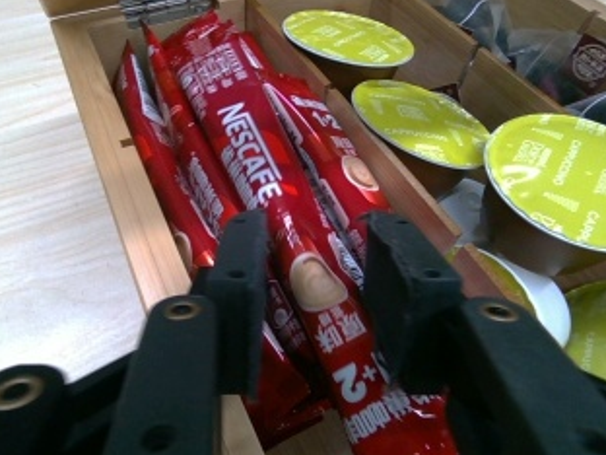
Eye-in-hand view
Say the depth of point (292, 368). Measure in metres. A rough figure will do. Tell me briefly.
Relative to the camera, point (292, 368) sits at a depth of 0.10 metres.
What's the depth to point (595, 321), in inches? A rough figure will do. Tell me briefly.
The distance between the lens and point (595, 321) is 5 inches.
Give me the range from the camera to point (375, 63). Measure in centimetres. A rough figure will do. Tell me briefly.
Along the camera's viewing axis, point (375, 63) is 15 centimetres out.
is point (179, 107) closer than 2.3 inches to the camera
Nope.
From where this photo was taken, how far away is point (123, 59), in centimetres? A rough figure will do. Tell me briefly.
The camera is separated from point (123, 59) by 16 centimetres.
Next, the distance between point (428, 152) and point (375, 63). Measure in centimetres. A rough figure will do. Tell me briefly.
The estimated distance from point (375, 63) to point (428, 152) is 4 centimetres.
